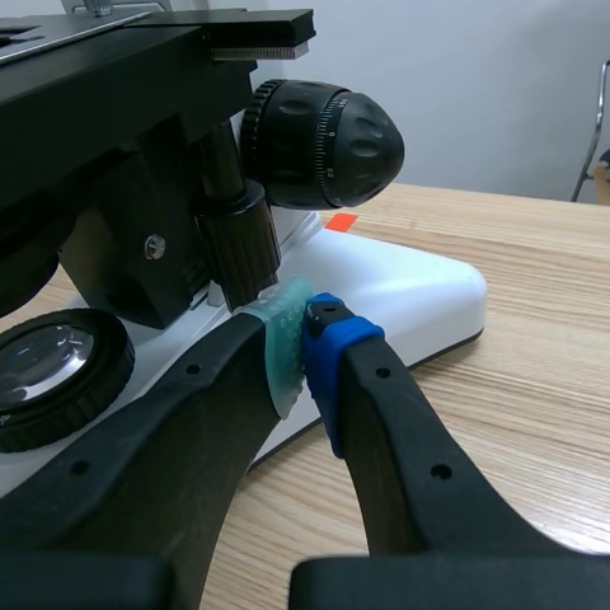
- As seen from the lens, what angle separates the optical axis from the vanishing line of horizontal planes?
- 38°.
